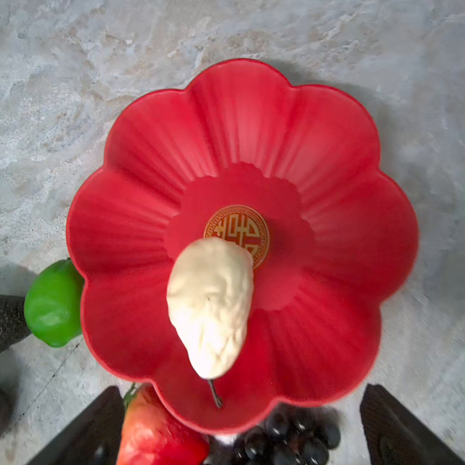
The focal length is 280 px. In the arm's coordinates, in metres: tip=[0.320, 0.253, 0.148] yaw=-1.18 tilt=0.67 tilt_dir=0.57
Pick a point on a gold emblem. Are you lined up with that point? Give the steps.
Gold emblem: pixel (237, 226)
Spot straight below the gripper: (261, 344)
Gap right in the image ~ -0.020 m
Gap up in the image ~ 0.093 m
Image right, in the arm's axes = (cos(yaw), sin(yaw)) = (cos(-1.18), sin(-1.18)) = (0.381, -0.925)
Image up, in the arm's axes = (-sin(yaw), cos(yaw)) = (0.925, 0.381)
Move = gap right * image right + gap up * image up = -0.020 * (0.381, -0.925) + 0.093 * (0.925, 0.381) = (0.078, 0.054) m
New position = tip + move = (0.320, 0.253) + (0.078, 0.054) = (0.398, 0.307) m
Distance to move = sqrt(0.078**2 + 0.054**2) = 0.095 m
Lined up (within 0.02 m)? 0.095 >= 0.02, so no
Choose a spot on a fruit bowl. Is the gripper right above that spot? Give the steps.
Fruit bowl: pixel (327, 149)
Spot straight below the gripper: (261, 344)
Gap right in the image ~ 0.057 m
Gap up in the image ~ 0.140 m
Image right, in the arm's axes = (cos(yaw), sin(yaw)) = (cos(-1.18), sin(-1.18)) = (0.381, -0.925)
Image up, in the arm's axes = (-sin(yaw), cos(yaw)) = (0.925, 0.381)
Move = gap right * image right + gap up * image up = 0.057 * (0.381, -0.925) + 0.140 * (0.925, 0.381) = (0.151, 0.001) m
New position = tip + move = (0.320, 0.253) + (0.151, 0.001) = (0.471, 0.254) m
Distance to move = sqrt(0.151**2 + 0.001**2) = 0.151 m
Lined up (within 0.02 m)? 0.151 >= 0.02, so no
